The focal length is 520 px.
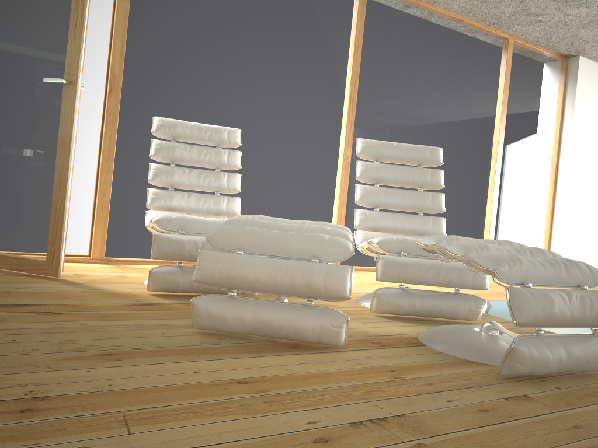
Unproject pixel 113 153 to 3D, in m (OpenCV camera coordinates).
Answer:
(-1.21, -0.36, 3.37)

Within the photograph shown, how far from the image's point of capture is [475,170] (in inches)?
202

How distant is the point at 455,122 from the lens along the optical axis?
495 cm

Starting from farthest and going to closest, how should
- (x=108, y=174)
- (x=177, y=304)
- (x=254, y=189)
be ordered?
1. (x=254, y=189)
2. (x=108, y=174)
3. (x=177, y=304)

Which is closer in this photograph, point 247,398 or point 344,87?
point 247,398

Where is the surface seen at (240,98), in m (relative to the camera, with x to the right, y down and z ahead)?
(-0.43, -0.81, 3.83)

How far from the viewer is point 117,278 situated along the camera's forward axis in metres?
2.86

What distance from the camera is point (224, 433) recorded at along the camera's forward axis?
1.09 metres

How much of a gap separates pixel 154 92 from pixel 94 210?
886mm

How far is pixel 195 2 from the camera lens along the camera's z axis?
3.62 metres

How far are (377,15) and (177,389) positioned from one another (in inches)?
153

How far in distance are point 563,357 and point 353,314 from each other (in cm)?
102

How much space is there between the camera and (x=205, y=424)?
112cm

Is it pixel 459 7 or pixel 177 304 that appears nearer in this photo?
pixel 177 304

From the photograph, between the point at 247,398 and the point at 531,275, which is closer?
the point at 247,398

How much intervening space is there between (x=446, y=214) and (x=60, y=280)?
3.52m

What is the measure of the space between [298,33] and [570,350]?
310cm

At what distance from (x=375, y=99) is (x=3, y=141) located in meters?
2.86

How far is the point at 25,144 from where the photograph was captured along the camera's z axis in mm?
2708

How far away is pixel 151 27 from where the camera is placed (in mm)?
3476

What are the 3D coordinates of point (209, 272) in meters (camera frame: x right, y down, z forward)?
(-0.31, 0.23, 1.83)

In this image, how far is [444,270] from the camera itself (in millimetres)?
2475

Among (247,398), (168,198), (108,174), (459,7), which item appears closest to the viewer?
(247,398)
